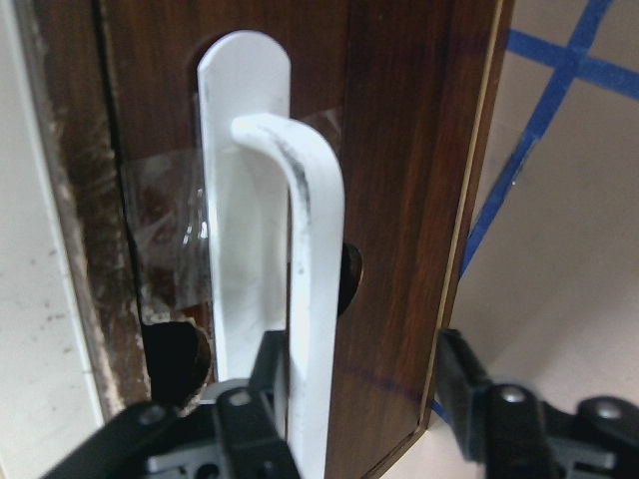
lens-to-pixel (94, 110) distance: 4 inches
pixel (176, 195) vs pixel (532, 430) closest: pixel (532, 430)
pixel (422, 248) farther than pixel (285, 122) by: 5 inches
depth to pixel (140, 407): 4 inches
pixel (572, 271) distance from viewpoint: 9 inches
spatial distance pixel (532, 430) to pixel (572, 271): 7 inches
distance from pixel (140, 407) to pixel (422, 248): 7 inches
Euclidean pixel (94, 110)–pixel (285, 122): 2 inches
